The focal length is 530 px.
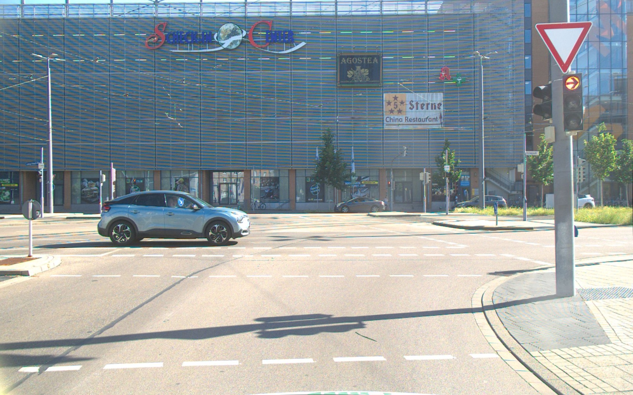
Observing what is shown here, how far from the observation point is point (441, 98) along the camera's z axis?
204 feet

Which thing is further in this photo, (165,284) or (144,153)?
(144,153)

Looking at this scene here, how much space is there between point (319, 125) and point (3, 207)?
3891 centimetres

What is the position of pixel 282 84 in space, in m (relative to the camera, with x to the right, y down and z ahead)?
(-4.61, -12.40, 62.66)

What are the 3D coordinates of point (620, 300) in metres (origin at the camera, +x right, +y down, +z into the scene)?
(4.18, 1.42, 7.42)

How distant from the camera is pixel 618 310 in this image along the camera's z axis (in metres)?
6.85

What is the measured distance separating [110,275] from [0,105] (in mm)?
65032

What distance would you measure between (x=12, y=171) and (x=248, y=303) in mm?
66127

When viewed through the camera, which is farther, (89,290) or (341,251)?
(341,251)

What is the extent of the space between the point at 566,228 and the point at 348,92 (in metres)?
43.0

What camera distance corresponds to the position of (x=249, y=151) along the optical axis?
206 feet

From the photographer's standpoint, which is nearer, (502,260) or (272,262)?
(272,262)

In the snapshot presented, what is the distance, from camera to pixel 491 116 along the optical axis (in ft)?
205

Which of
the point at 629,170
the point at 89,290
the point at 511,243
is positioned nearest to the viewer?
the point at 89,290

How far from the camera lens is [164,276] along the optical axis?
970 cm

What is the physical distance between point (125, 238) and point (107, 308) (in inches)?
344

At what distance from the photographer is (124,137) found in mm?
63115

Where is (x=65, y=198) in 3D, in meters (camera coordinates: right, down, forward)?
(-31.60, 0.52, 65.62)

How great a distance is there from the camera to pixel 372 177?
2488 inches

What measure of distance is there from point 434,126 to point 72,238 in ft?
165

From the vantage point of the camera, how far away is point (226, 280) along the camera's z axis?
947 centimetres

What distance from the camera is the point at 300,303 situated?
302 inches

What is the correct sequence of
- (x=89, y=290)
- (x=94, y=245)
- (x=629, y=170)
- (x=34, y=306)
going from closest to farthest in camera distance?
(x=34, y=306)
(x=89, y=290)
(x=94, y=245)
(x=629, y=170)
